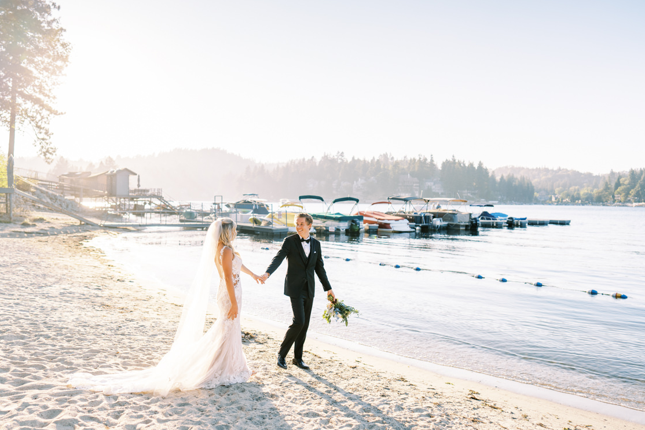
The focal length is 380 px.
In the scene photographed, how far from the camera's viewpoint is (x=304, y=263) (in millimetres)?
5808

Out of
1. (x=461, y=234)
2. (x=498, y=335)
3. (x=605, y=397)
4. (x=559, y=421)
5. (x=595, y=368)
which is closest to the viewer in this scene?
(x=559, y=421)

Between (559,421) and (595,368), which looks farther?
(595,368)

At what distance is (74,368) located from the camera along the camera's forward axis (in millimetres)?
5253

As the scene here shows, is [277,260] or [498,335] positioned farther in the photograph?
[498,335]

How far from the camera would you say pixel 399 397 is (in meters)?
5.39

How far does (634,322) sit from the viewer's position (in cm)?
1134

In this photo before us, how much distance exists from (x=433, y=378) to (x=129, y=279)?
10941 mm

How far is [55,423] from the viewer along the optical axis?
12.4 feet

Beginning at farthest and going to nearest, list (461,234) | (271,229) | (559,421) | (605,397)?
1. (461,234)
2. (271,229)
3. (605,397)
4. (559,421)

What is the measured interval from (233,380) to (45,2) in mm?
40136

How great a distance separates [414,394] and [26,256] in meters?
15.8

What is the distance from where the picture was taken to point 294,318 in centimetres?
589

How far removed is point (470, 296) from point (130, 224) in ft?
104

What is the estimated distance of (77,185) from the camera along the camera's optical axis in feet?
167

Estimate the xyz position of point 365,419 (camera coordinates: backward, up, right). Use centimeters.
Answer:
(-457, -243, 51)

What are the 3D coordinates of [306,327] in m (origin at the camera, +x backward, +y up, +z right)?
(-6.00, -1.75, -0.25)

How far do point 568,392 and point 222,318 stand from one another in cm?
593

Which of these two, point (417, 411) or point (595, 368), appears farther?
point (595, 368)

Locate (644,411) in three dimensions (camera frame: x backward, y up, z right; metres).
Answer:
(-5.98, -3.04, 4.99)

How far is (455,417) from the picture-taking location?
193 inches

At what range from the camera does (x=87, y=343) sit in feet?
20.8

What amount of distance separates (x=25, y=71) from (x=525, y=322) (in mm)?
37184
